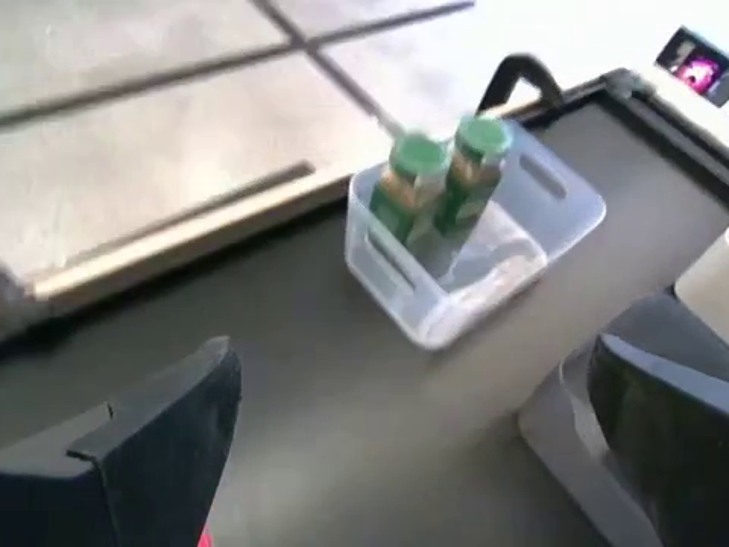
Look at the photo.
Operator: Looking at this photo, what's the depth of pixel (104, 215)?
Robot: 138.5 cm
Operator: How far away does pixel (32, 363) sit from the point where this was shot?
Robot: 35.3 cm
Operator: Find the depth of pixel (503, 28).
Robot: 255.6 cm
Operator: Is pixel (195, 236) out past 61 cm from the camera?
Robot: no
